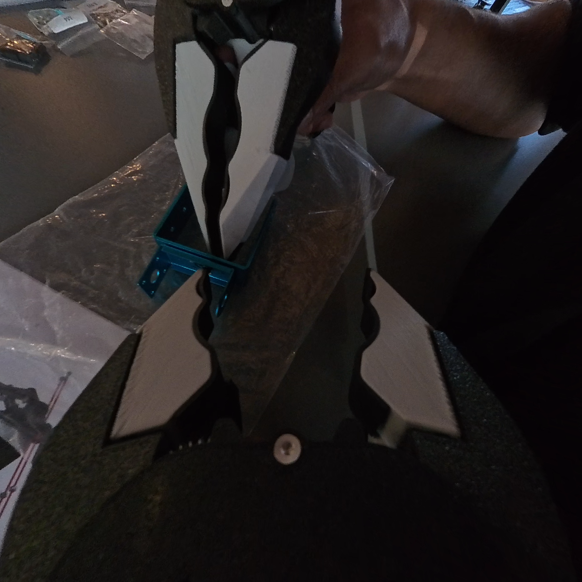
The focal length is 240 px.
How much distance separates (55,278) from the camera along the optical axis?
13.9cm

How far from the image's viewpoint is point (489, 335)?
0.531ft

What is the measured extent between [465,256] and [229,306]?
20.9cm

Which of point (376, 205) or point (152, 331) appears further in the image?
point (376, 205)

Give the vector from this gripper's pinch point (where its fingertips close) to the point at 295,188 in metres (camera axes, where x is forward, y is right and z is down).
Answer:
(0.052, 0.004, -0.071)

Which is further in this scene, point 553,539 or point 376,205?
point 376,205

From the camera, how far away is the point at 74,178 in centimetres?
16.5

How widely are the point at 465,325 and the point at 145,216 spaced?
0.238 m

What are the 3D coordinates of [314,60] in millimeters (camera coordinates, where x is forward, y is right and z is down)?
(98, 9, -93)

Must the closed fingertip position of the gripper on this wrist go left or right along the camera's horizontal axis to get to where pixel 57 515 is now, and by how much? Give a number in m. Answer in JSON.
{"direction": "left", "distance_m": 0.043}

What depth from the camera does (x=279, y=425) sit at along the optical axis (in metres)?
0.136

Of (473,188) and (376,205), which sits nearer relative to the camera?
(376,205)

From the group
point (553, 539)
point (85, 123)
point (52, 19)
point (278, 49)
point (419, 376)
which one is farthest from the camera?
point (52, 19)

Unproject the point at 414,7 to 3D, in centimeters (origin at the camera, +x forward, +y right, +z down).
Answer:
(17.0, 8.6, -19.8)

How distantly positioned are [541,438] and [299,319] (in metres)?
0.141

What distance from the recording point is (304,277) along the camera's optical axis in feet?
0.572

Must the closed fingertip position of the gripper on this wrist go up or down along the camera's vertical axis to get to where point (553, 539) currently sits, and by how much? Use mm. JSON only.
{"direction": "down", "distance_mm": 58}

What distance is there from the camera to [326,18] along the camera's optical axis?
0.094 meters

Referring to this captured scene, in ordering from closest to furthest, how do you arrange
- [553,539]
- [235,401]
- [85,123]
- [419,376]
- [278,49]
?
1. [553,539]
2. [419,376]
3. [278,49]
4. [235,401]
5. [85,123]

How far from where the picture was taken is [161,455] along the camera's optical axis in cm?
5.5

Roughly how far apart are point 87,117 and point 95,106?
0.014 metres

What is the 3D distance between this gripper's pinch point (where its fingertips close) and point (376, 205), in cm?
11.7

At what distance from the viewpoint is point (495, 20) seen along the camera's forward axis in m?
0.196

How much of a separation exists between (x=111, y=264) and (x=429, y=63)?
285mm

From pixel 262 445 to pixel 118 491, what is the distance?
2.7 centimetres

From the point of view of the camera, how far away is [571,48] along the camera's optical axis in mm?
198

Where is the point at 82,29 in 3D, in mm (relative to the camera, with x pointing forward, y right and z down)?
(213, -182, -228)
